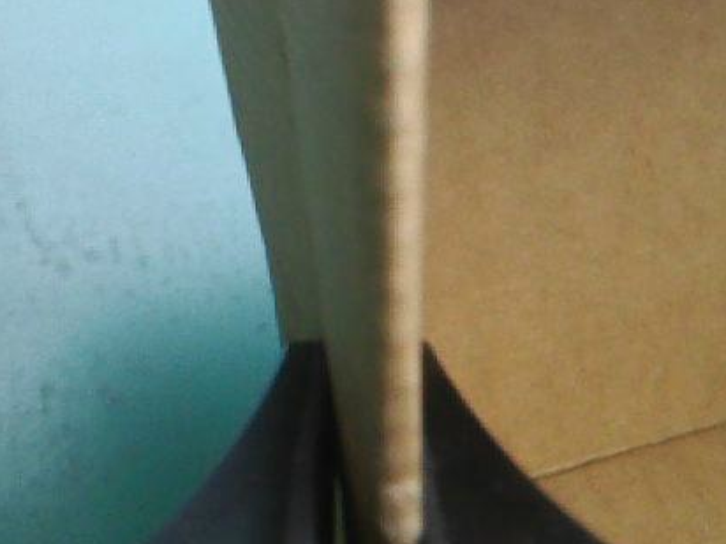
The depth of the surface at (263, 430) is ninety-three millimetres.
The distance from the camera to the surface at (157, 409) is three hundred twenty-two millimetres.
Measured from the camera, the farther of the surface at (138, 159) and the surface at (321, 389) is the surface at (138, 159).
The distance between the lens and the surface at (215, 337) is three hundred thirty-six millimetres.
